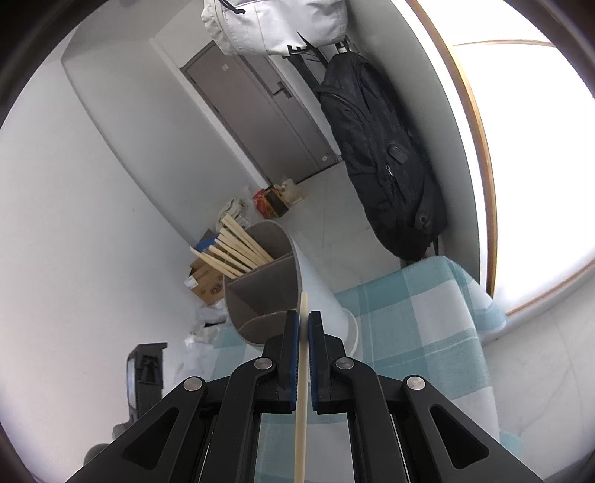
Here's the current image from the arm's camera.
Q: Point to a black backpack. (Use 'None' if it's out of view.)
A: [379, 160]
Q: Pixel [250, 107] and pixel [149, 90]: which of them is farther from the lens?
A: pixel [250, 107]
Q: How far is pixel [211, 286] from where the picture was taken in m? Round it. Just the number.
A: 1.2
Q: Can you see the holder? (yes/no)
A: Yes.
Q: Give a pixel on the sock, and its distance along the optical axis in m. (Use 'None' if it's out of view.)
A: None
